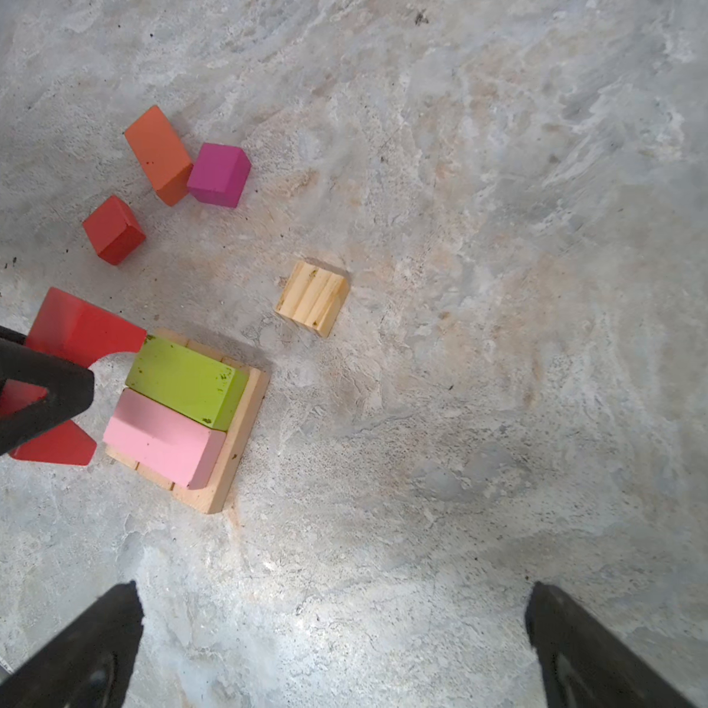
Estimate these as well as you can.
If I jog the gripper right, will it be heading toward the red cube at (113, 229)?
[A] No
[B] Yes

[A] No

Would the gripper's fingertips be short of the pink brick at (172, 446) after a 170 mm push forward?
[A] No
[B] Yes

[A] No

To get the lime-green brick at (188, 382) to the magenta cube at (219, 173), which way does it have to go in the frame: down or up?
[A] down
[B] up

[B] up

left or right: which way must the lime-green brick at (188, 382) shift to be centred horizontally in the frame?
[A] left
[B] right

[B] right

